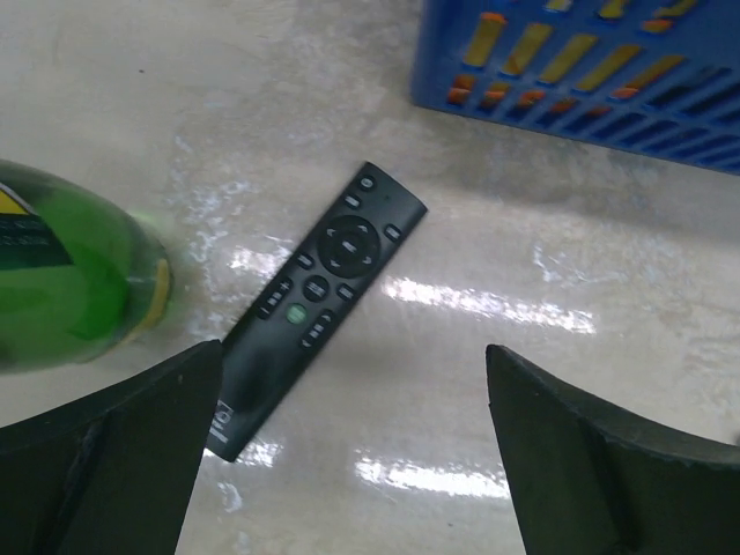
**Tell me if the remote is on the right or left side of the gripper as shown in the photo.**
left

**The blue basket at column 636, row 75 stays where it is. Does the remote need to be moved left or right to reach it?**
right

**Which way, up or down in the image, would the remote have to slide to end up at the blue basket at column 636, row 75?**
up

